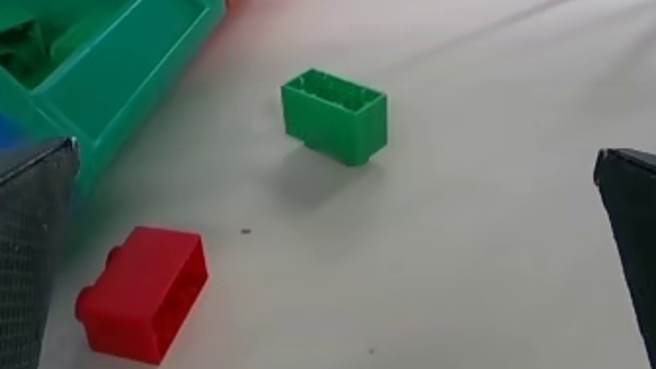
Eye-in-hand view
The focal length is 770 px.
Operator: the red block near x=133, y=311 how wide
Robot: about 2.4 cm
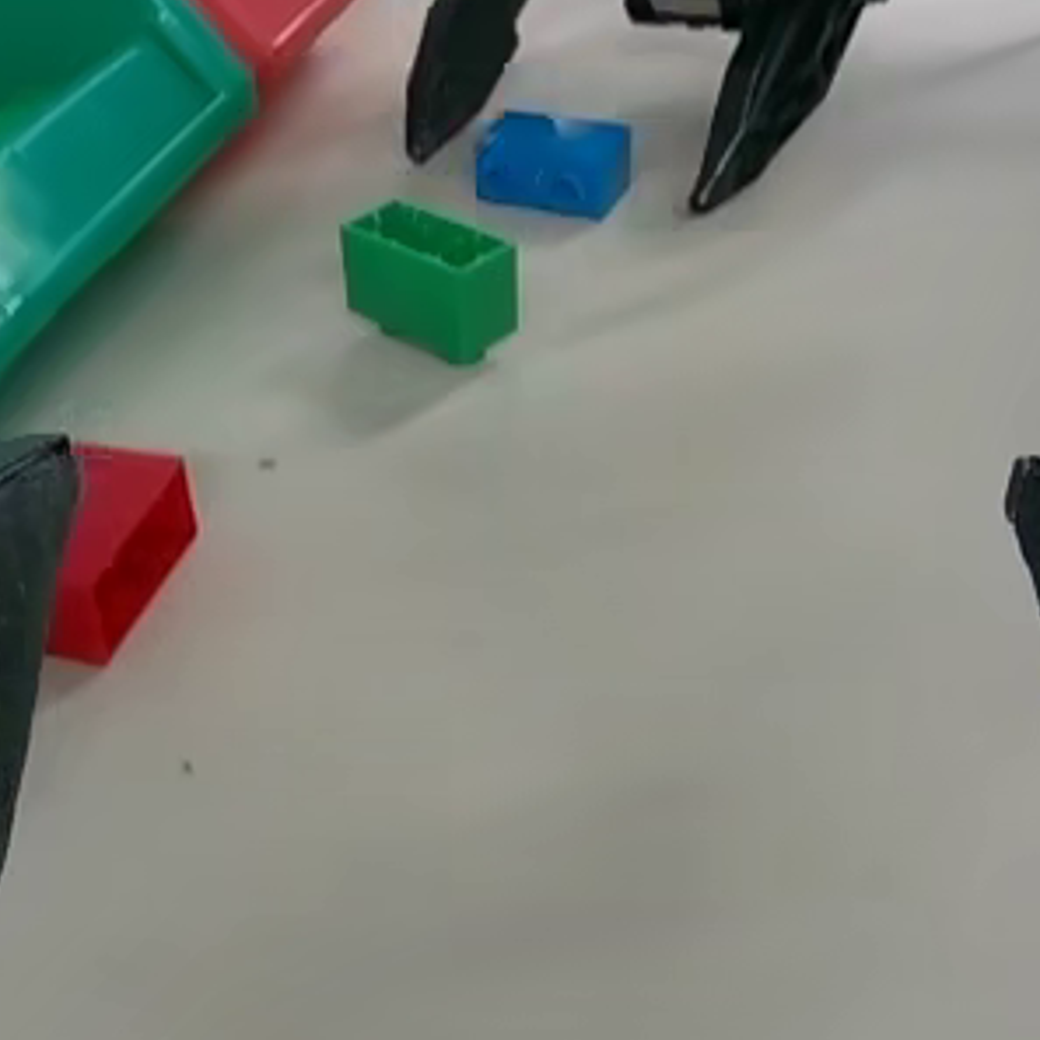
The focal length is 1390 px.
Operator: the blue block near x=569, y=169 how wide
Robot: about 2.0 cm
